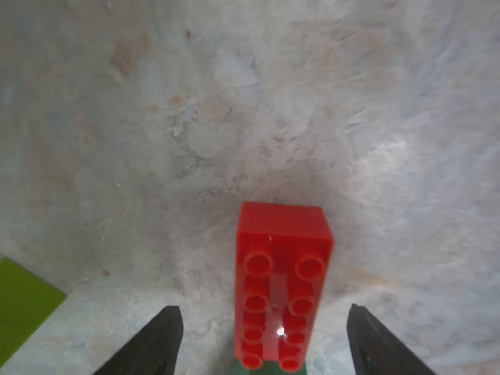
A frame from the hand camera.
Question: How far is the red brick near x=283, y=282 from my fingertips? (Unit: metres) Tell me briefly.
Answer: 0.032 m, roughly.

